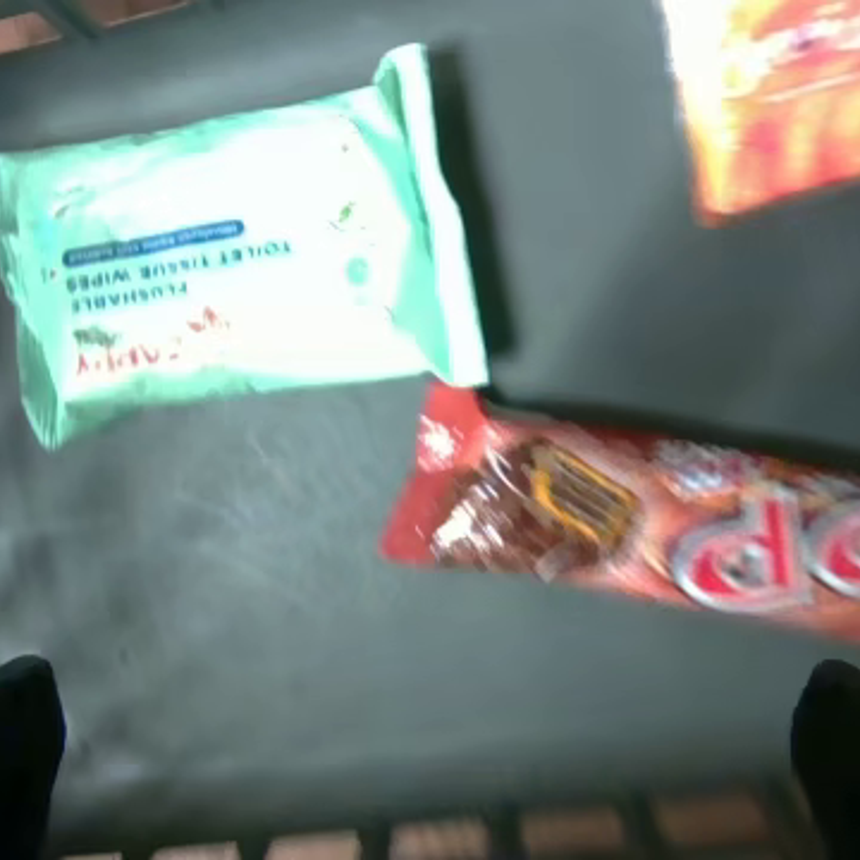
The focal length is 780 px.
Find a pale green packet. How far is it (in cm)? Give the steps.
Position in the image: (232, 254)
Edges: (10, 294), (457, 212)
Apparent size = √((457 − 10)² + (294 − 212)²) = 454 px
Actual size ≈ 12.3 cm
Depth = focal length × actual size / apparent size = 780 × 12.3 / 454 = 21.1 cm
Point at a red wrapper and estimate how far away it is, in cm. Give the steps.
Position in the image: (658, 517)
Edges: (724, 611), (755, 454)
Apparent size = √((755 − 724)² + (611 − 454)²) = 160 px
Actual size ≈ 4.2 cm
Depth = focal length × actual size / apparent size = 780 × 4.2 / 160 = 20.5 cm
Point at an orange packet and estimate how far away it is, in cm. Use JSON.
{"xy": [811, 87], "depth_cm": 18.0}
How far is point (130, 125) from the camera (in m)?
0.223
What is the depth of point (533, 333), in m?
0.216
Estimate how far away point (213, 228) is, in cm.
20.0
